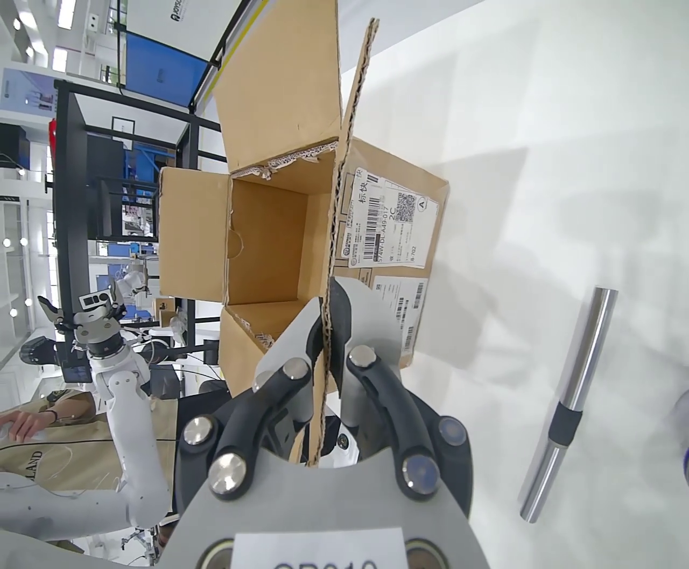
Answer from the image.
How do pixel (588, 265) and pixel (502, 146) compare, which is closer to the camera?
pixel (588, 265)

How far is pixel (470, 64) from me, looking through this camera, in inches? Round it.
11 in

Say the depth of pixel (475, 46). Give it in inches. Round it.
10 in

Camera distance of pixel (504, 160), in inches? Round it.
10 in

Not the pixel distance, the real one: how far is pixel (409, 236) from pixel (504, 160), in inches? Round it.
5 in

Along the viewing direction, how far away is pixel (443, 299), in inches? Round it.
12 in

